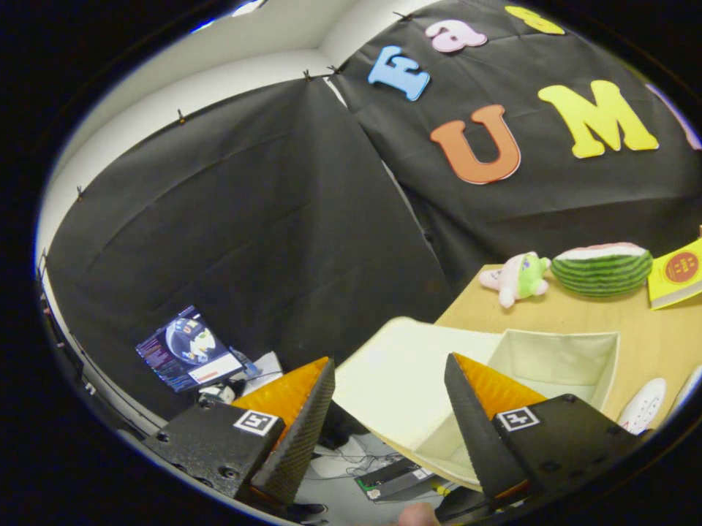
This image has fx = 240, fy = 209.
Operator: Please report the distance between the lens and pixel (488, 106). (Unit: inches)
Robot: 19.0 inches
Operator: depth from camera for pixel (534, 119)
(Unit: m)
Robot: 0.399 metres
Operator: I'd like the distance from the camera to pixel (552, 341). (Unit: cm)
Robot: 23.9 centimetres
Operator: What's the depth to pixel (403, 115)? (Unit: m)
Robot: 0.741 metres
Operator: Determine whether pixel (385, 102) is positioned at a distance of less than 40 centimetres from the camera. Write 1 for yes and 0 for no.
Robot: 0
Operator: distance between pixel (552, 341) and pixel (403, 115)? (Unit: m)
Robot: 0.969 metres
